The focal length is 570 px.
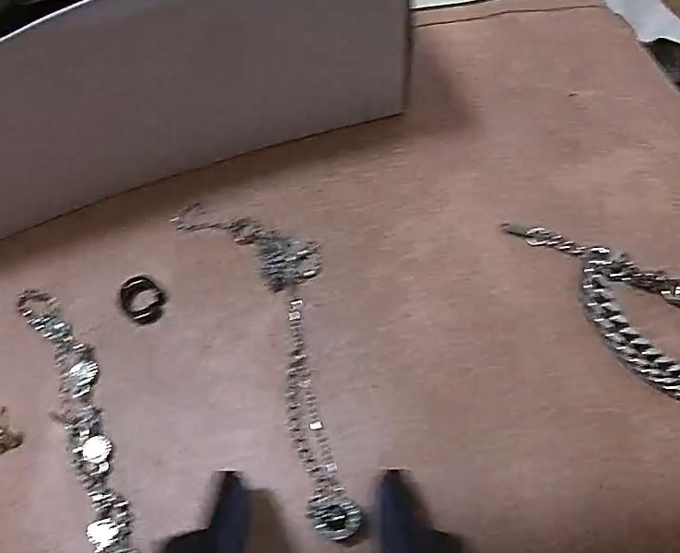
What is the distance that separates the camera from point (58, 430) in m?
0.138

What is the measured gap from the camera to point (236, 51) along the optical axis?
0.460ft

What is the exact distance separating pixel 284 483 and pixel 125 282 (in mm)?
73

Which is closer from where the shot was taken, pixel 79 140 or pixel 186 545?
pixel 186 545

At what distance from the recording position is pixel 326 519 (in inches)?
4.89

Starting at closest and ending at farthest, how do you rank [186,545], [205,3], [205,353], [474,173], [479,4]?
[186,545] < [205,3] < [205,353] < [474,173] < [479,4]

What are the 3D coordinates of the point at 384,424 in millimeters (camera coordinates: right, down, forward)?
(11, 36, 135)

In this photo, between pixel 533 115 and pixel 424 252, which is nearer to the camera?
pixel 424 252

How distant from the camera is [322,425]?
0.136 meters

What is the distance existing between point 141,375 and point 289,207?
0.065 meters

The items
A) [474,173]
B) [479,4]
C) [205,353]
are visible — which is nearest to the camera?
[205,353]

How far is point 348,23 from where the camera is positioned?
0.143m

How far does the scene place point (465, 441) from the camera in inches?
5.20

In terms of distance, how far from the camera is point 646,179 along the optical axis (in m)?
0.167

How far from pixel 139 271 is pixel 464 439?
0.103 meters

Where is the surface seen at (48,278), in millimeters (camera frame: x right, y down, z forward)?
(-91, -1, 161)

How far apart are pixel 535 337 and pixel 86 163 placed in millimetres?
138

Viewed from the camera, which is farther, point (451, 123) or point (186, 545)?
point (451, 123)

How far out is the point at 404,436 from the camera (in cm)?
13.3

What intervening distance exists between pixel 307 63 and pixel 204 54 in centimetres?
3.0

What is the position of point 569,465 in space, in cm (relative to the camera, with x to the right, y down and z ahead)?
(5.8, 4.6, 12.7)

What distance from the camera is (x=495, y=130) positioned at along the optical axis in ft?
0.581

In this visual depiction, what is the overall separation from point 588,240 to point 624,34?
0.375 feet
